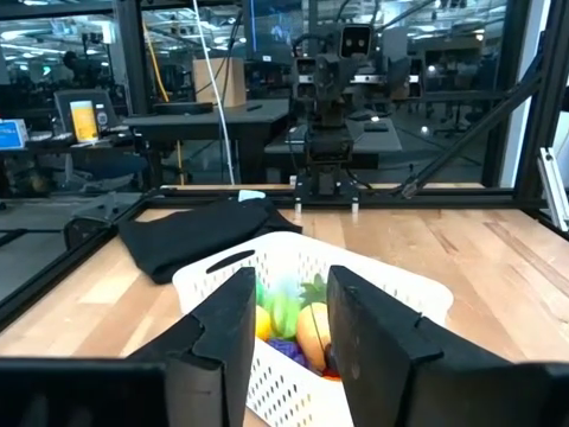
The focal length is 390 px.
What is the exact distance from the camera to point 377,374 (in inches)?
2.86

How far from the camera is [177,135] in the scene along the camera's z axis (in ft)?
3.623

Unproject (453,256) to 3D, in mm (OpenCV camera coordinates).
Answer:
(234, 60, 548)

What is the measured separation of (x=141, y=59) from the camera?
1120mm

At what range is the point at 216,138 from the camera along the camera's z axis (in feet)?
3.533

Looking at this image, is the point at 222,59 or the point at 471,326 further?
the point at 222,59

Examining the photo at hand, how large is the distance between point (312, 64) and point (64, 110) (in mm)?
2242

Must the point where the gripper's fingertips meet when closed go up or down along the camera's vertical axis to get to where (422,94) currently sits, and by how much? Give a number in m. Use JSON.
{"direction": "up", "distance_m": 0.190}

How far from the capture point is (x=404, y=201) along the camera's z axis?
29.07 inches

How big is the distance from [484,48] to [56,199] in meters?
4.070

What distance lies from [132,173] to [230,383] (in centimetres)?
337.6

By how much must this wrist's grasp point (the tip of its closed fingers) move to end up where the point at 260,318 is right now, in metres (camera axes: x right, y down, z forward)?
(-0.023, 0.067, 0.208)

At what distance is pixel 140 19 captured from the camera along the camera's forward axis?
109.2cm

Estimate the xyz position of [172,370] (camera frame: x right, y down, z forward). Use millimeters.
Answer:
(-10, 14, 34)

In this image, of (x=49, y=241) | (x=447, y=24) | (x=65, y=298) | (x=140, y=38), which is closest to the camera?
(x=65, y=298)

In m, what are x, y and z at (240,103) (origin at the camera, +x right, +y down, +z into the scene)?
(-0.154, -0.375, 1.308)

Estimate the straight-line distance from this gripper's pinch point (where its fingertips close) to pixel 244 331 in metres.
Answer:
0.035

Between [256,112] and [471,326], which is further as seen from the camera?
[256,112]

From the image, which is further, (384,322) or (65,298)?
(65,298)

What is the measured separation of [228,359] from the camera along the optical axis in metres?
0.060

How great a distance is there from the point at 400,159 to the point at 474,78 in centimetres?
303.3

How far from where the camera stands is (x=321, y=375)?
0.287m

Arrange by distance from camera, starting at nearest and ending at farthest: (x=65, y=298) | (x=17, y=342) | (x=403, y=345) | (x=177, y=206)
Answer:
(x=403, y=345)
(x=17, y=342)
(x=65, y=298)
(x=177, y=206)

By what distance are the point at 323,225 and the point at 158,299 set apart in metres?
0.320

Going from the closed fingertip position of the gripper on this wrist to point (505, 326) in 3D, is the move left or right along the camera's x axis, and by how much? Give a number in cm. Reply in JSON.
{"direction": "right", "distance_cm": 21.9}

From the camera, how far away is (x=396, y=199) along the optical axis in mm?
739

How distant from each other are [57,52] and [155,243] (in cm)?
379.1
